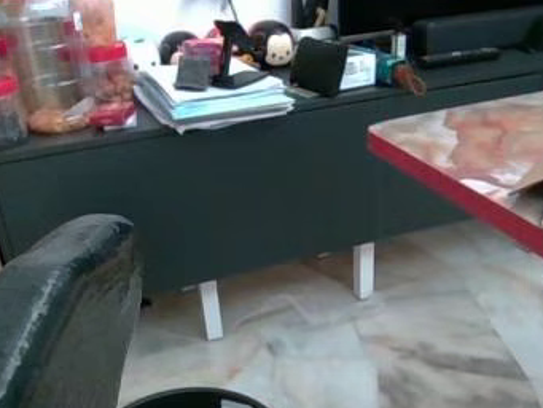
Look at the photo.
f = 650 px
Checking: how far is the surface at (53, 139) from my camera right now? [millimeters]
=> 1137 millimeters from the camera.
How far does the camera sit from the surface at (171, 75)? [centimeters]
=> It's roughly 126.6 centimeters from the lens.
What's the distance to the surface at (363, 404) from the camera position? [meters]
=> Its depth is about 1.262 meters.
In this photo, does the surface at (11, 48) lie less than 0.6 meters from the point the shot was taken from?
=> no
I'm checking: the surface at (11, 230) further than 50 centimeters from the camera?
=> yes
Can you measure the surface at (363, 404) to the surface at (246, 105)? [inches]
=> The distance is about 24.5 inches.
